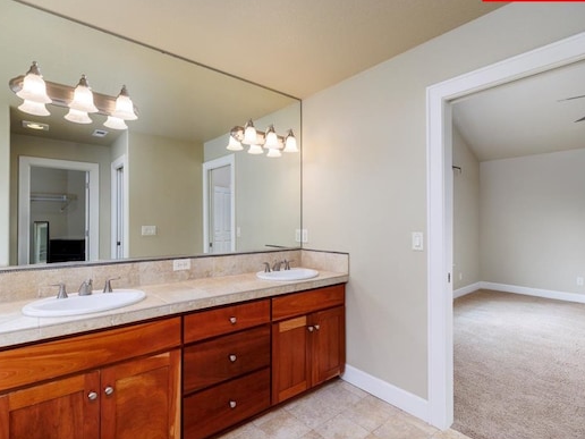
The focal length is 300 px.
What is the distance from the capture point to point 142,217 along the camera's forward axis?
2.12 m

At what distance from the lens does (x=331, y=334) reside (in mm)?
2381

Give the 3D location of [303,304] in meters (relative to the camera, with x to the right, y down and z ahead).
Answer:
(0.08, 0.61, 2.17)

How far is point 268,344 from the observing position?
198 cm

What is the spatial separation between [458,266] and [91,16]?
18.7 feet

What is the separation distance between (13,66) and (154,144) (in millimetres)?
807

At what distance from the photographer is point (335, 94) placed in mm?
2613

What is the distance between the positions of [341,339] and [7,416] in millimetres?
1989

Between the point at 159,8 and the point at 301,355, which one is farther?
the point at 301,355

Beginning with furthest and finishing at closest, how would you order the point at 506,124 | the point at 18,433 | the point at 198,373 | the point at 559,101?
the point at 506,124
the point at 559,101
the point at 198,373
the point at 18,433

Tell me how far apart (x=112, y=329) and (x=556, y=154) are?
21.6ft

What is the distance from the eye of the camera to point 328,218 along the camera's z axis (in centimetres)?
267

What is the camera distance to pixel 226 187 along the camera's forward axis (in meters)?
2.61

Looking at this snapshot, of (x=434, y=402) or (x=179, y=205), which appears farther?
(x=179, y=205)

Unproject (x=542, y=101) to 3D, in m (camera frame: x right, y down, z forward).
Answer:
(3.28, -1.54, 3.95)

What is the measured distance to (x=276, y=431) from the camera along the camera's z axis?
1.87 m

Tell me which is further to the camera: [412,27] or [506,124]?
[506,124]

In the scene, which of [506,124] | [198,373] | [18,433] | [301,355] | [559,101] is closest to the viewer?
[18,433]

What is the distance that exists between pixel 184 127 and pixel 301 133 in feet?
3.51

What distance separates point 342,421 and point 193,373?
41.1 inches

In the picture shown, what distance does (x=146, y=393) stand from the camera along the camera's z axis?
4.98 ft

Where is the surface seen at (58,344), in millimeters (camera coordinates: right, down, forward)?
(-994, 531, 1300)

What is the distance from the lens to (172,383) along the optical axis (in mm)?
1594
